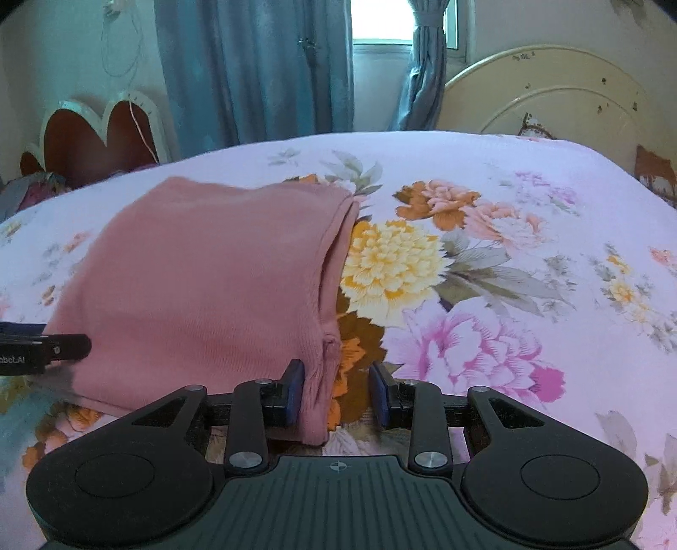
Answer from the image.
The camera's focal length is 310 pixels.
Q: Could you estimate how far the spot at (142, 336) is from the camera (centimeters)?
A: 16.4 centimeters
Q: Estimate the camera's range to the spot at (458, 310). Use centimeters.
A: 21.1 centimeters
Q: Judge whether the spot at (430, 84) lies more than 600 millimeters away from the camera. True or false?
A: true
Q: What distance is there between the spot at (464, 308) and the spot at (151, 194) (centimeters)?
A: 32.4 centimeters
